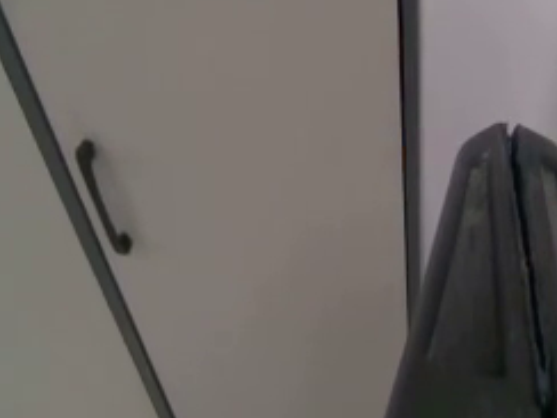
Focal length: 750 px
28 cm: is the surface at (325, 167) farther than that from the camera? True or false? True
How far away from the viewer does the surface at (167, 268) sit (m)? 0.57 m
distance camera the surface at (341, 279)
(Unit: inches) 22 in
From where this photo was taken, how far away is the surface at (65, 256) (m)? 0.58 m
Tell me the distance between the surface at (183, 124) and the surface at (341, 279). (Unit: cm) 16 cm
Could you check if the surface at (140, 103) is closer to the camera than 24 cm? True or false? False
